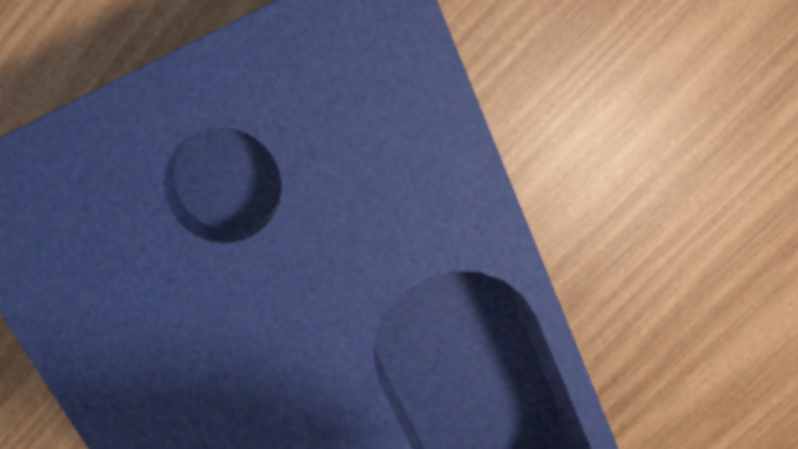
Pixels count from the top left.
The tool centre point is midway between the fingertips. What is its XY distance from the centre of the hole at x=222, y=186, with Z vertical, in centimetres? 7.9
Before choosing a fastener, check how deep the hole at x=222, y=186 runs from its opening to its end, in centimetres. 1.3
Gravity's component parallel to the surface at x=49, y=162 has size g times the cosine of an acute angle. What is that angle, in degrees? 90
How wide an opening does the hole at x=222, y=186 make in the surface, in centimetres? 2.9
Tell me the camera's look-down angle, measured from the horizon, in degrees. 74
